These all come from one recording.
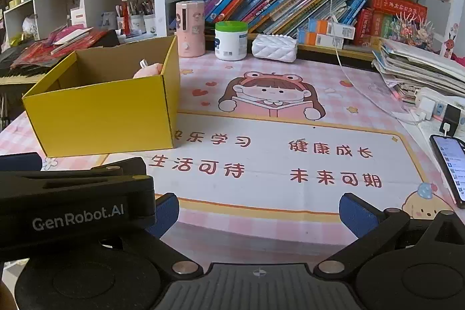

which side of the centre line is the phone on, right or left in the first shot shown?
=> Right
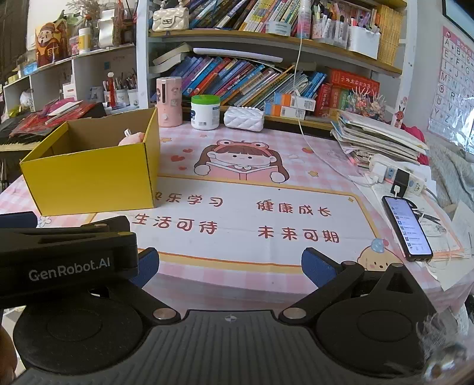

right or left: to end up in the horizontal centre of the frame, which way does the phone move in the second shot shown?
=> Left
